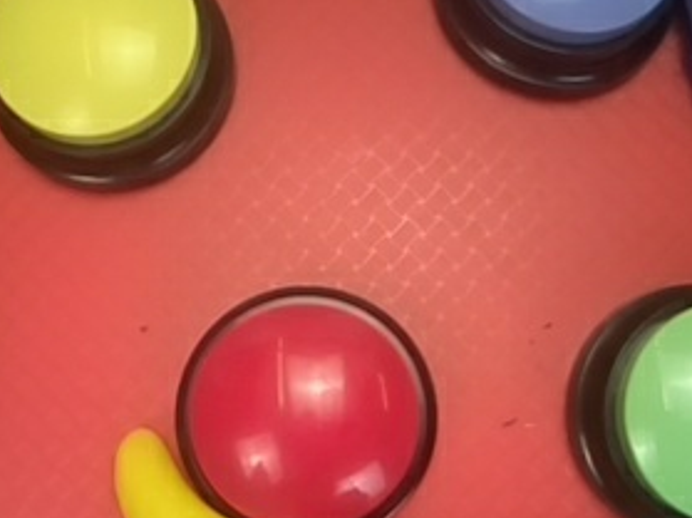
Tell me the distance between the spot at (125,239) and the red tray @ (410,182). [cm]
10.1 cm
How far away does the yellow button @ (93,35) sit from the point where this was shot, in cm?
26.6 cm
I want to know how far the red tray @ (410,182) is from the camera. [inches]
11.6 in
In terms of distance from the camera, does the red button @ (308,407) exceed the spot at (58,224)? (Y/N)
N
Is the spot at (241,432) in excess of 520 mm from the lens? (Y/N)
N
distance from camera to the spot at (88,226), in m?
0.286 m
